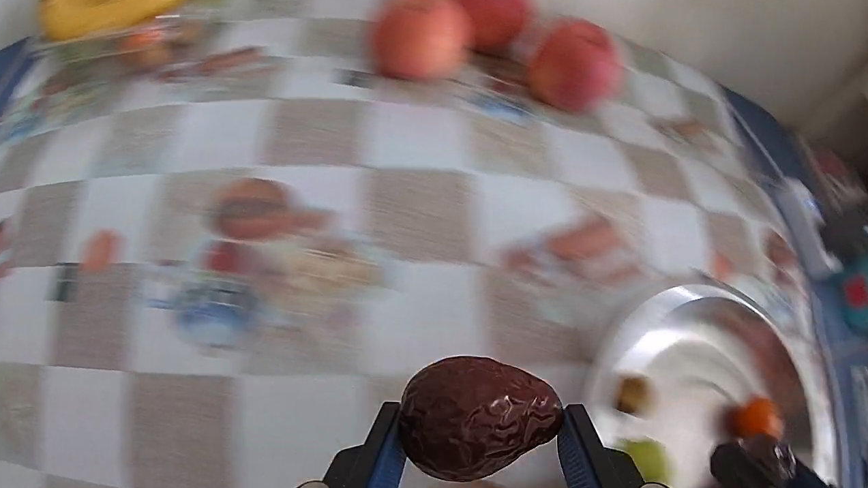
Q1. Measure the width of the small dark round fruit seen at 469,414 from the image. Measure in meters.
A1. 0.040 m

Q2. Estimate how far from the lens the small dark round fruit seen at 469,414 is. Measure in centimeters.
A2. 9.4 cm

